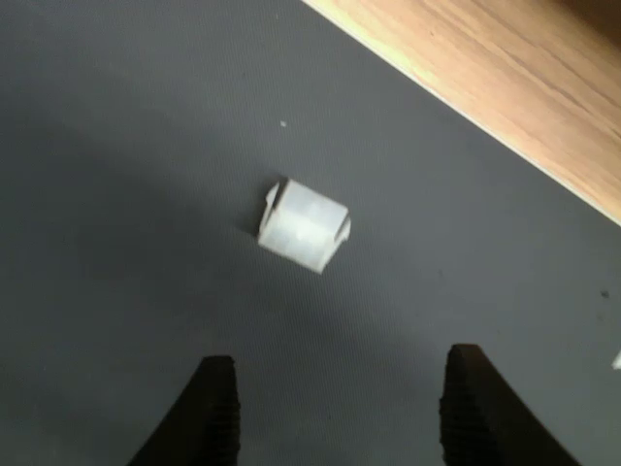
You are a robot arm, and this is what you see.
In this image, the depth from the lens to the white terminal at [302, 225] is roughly 0.21 m.
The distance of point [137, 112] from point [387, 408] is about 0.15 m.
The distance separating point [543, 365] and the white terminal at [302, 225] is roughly 0.11 m.
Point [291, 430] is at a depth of 0.23 m.
